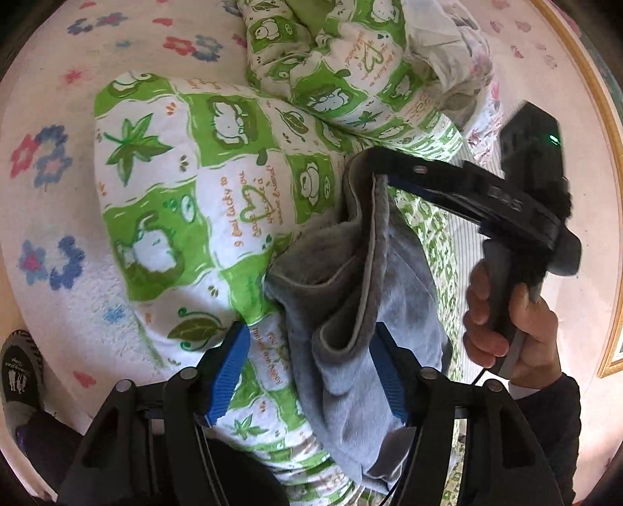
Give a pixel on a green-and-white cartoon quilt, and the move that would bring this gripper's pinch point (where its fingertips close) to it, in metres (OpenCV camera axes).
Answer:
[187,183], offset (-0.053, -0.069, -0.038)

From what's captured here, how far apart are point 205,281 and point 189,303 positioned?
14 mm

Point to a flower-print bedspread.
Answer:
(51,218)

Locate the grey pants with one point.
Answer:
[362,296]

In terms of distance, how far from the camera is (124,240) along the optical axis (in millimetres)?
81

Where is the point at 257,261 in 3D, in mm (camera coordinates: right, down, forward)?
(-26, 0, 119)

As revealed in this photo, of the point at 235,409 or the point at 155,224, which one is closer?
the point at 155,224

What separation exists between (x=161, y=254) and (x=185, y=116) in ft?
0.218

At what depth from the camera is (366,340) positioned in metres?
0.106

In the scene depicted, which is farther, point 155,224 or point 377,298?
point 377,298

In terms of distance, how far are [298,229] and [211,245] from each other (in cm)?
5.2

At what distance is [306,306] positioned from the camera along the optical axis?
117 millimetres

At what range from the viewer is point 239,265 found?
0.114 m

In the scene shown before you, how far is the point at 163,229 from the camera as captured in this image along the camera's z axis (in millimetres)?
89

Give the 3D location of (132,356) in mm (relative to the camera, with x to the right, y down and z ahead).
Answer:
(-99, 53, 101)

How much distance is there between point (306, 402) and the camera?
129mm

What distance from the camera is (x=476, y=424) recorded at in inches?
2.05

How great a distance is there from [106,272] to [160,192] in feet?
0.173

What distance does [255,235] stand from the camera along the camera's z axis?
0.117 m

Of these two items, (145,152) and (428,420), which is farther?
(145,152)
